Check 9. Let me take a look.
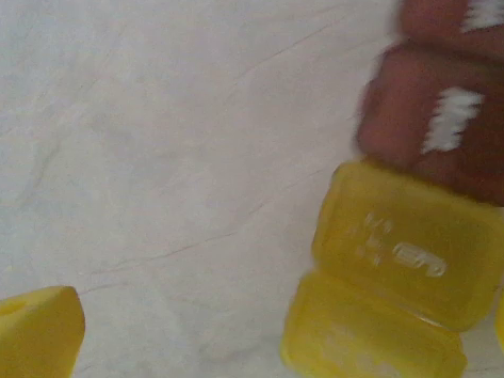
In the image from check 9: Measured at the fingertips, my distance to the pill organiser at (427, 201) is 3.8 cm.
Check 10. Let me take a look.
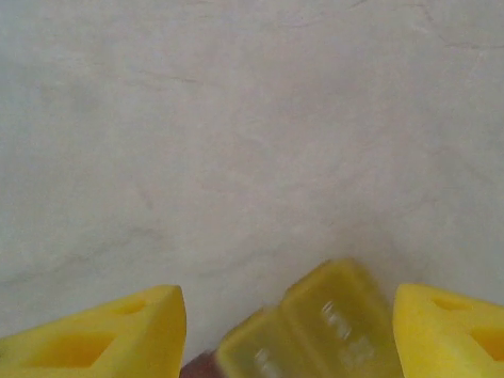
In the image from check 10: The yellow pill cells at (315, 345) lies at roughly 13.4 cm from the camera.
